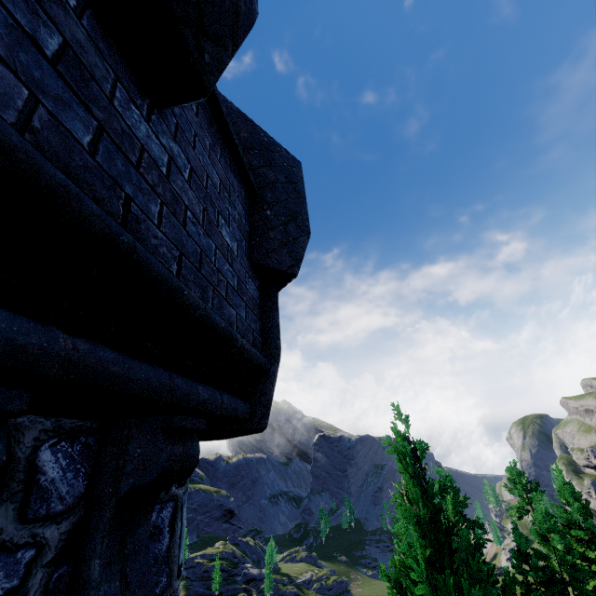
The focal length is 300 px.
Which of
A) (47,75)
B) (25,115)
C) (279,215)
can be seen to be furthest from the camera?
(279,215)

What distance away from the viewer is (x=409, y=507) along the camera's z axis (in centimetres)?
514

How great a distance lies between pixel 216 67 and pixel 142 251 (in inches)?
39.2

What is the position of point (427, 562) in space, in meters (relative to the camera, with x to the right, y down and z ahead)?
(2.04, 4.17, 4.69)

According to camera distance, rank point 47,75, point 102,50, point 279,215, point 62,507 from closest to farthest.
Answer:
point 47,75 → point 102,50 → point 62,507 → point 279,215

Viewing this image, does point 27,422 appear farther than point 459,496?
No

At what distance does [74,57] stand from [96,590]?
192cm

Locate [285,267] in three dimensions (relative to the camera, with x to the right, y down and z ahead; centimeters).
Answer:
(-12, -29, 285)

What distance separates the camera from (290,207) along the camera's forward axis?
10.8 ft

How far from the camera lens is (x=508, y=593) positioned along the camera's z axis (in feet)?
13.7

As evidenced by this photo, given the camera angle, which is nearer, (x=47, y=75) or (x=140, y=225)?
(x=47, y=75)

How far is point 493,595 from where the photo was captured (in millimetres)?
4094

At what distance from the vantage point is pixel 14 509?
103cm

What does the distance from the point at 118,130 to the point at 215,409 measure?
1.43 metres

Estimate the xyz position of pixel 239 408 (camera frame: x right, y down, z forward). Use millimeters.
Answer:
(-404, 767, 2070)

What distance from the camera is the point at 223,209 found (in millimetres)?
2186

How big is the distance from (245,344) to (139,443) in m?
0.83

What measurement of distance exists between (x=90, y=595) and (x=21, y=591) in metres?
0.24

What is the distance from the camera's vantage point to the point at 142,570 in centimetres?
136

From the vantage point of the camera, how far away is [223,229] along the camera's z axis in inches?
83.4

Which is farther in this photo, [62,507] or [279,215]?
[279,215]

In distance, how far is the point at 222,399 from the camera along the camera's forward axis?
72.1 inches

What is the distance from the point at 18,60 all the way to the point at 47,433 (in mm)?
1254
